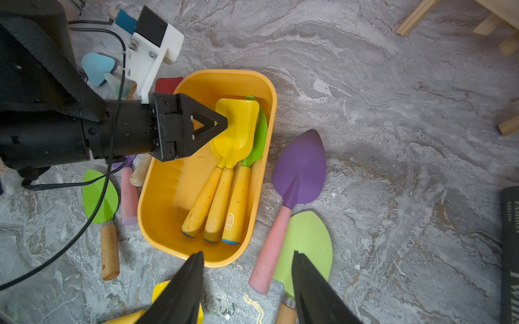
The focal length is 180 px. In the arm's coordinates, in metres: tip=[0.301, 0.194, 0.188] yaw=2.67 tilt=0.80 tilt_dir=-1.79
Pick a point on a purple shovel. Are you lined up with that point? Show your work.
Purple shovel: at (300, 168)
Going straight down, the gripper lands at: (279, 237)
Error right in the picture: about 0.033 m
Error up in the picture: about 0.089 m
Picture right, in the arm's axes = (cos(yaw), sin(yaw)) = (cos(2.67), sin(2.67)) = (-0.891, 0.454)
Picture up, in the arm's axes = (-sin(yaw), cos(yaw)) = (-0.454, -0.891)
Move = error right * picture right + error up * picture up = 0.033 * (-0.891, 0.454) + 0.089 * (-0.454, -0.891) = (-0.070, -0.064) m
New position = tip + move = (0.301, 0.194) + (-0.070, -0.064) = (0.231, 0.130) m
Distance to move = sqrt((-0.070)^2 + (-0.064)^2) = 0.095 m
Lined up (within 0.02 m)? 0.095 >= 0.02, so no
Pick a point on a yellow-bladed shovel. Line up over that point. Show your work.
Yellow-bladed shovel: at (238, 126)
Going straight down, the gripper lands at: (279, 237)
Error right in the picture: about -0.058 m
Error up in the picture: about 0.152 m
Picture right, in the arm's axes = (cos(yaw), sin(yaw)) = (cos(2.67), sin(2.67)) = (-0.891, 0.454)
Picture up, in the arm's axes = (-sin(yaw), cos(yaw)) = (-0.454, -0.891)
Move = error right * picture right + error up * picture up = -0.058 * (-0.891, 0.454) + 0.152 * (-0.454, -0.891) = (-0.017, -0.162) m
New position = tip + move = (0.301, 0.194) + (-0.017, -0.162) = (0.284, 0.032) m
Distance to move = sqrt((-0.017)^2 + (-0.162)^2) = 0.163 m
Already lined up (within 0.02 m)? 0.163 >= 0.02, so no
